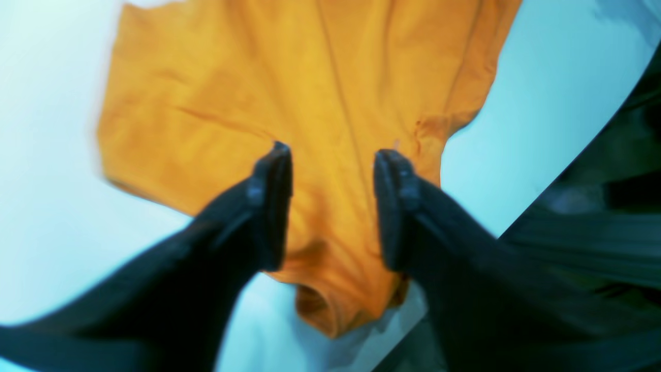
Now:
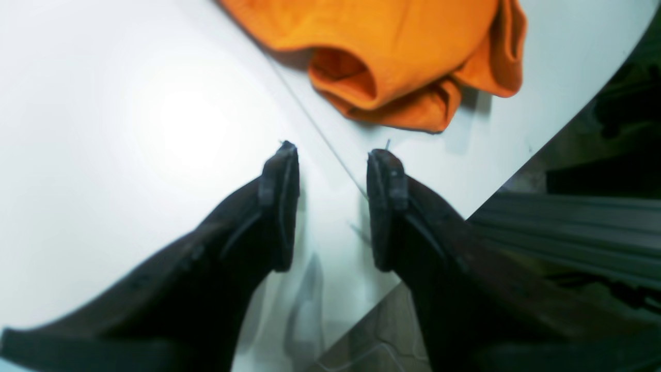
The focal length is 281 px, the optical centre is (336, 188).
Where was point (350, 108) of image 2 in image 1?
hidden
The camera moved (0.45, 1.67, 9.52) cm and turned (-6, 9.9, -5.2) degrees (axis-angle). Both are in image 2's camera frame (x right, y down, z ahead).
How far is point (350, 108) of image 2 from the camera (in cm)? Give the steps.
Same point in image 1: hidden, so can't triangulate
Estimated depth ≈ 17.0 cm
